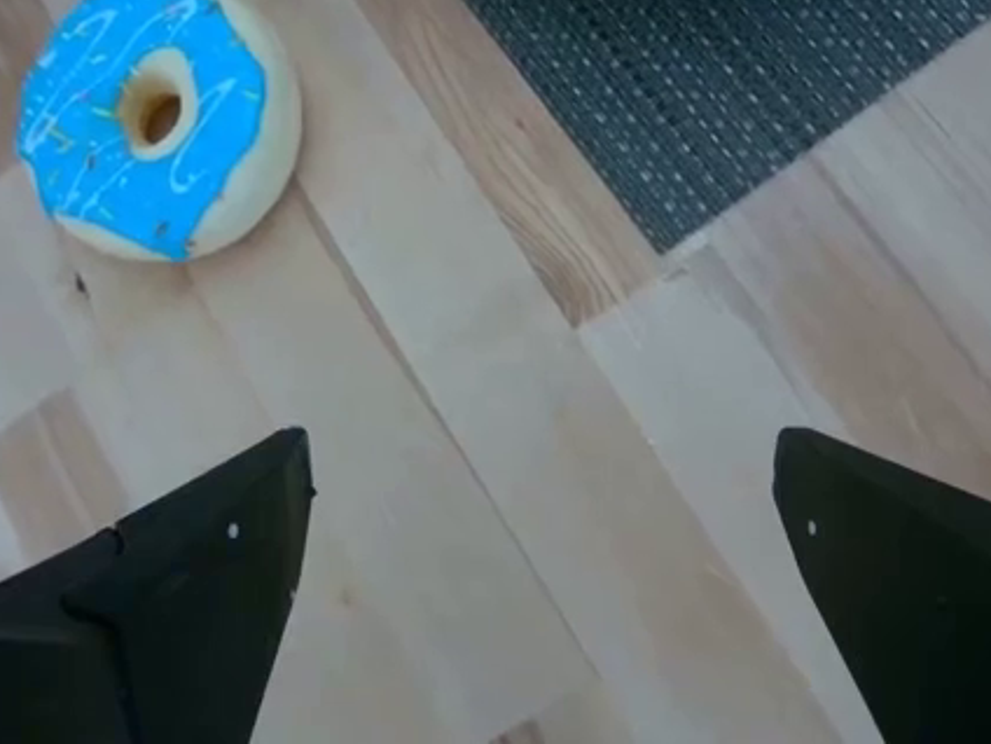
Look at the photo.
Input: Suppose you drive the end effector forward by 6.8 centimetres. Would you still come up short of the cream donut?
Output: yep
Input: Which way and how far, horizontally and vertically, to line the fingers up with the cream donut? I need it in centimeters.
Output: 10.3 centimetres left, 3.3 centimetres up
